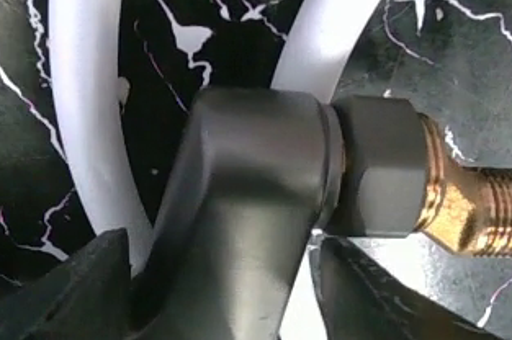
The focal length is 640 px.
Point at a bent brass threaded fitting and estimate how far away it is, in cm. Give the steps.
Pixel: (485, 213)
Opposite edges: (441, 244), (485, 168)
Span in pixels = √((485 − 441)² + (244 − 168)²) = 88 px
Physical span ≈ 1.8 cm
Distance from the camera = focal length × physical span ÷ span in pixels = 640 × 1.8 ÷ 88 = 13.1 cm
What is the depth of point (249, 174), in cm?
11.3
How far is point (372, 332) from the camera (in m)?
0.09
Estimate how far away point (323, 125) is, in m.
0.12
